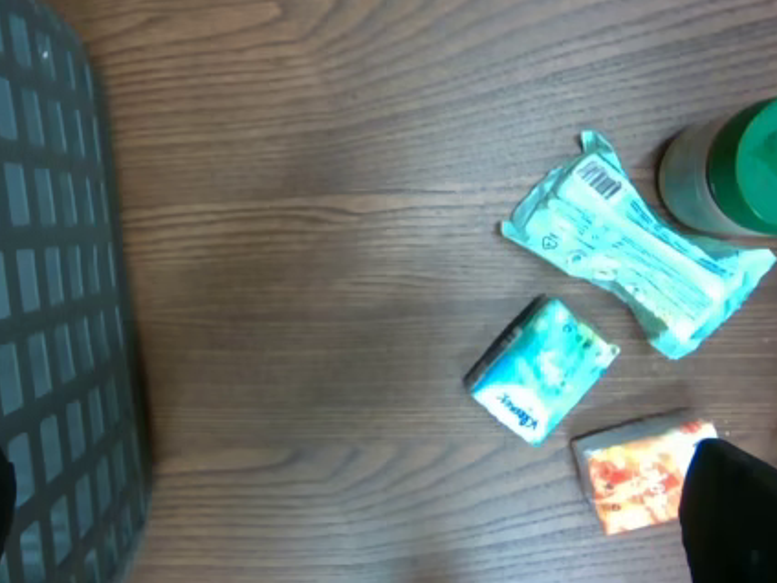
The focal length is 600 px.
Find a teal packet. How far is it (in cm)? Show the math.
Position in the image: (684, 279)
Edges: (546, 176), (730, 312)
Apparent size = √((730 - 546)² + (312 - 176)²) = 229 px
True size ≈ 12.3 cm
Depth = focal length · true size / apparent size = 600 · 12.3 / 229 = 32.2 cm
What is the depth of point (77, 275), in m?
0.298
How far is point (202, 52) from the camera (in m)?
0.378
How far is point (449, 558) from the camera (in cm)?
38.4
